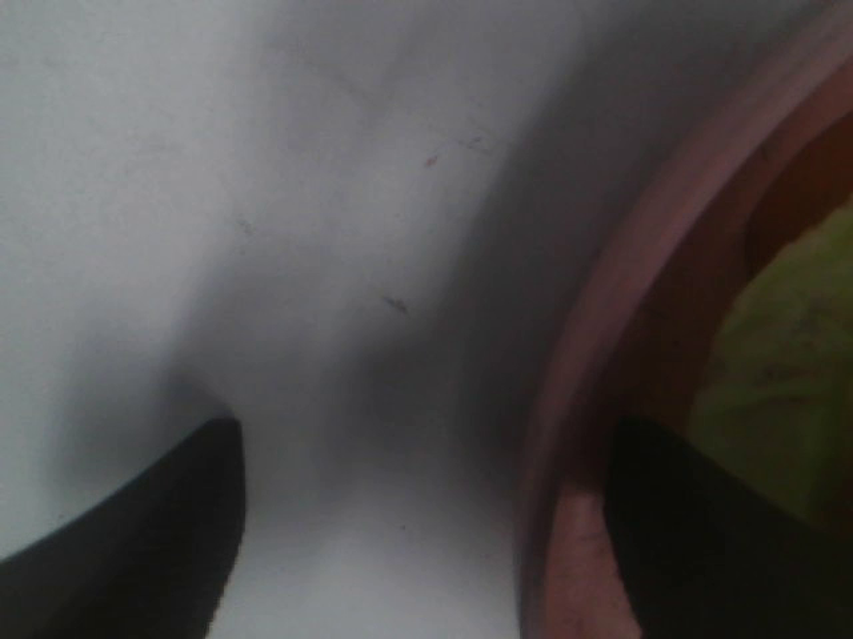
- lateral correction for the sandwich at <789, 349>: right
